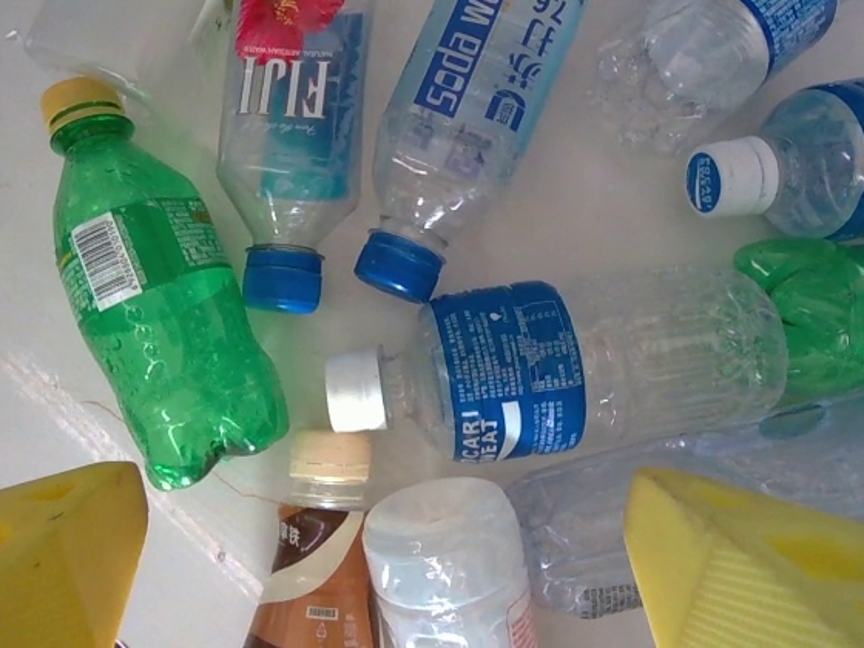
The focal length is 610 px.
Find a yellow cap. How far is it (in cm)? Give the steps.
Location: (82, 101)
Endpoints: (41, 111), (114, 92)
Size in the image = sqrt((114 - 41)^2 + (111 - 92)^2) = 75 px
Real size: about 2.8 cm
Depth = focal length * real size / size in the image = 610 * 2.8 / 75 = 22.8 cm
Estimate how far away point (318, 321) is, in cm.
26.5
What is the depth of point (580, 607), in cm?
21.1
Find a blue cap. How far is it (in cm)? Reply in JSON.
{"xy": [284, 281], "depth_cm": 22.8}
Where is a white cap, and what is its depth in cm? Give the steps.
Location: (357, 392)
Endpoints: (350, 352), (359, 431)
Size in the image = sqrt((359 - 350)^2 + (431 - 352)^2) = 80 px
Real size: about 2.9 cm
Depth = focal length * real size / size in the image = 610 * 2.9 / 80 = 22.1 cm
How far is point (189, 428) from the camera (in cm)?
20.5
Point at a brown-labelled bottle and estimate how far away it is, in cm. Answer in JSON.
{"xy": [324, 563], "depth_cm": 21.6}
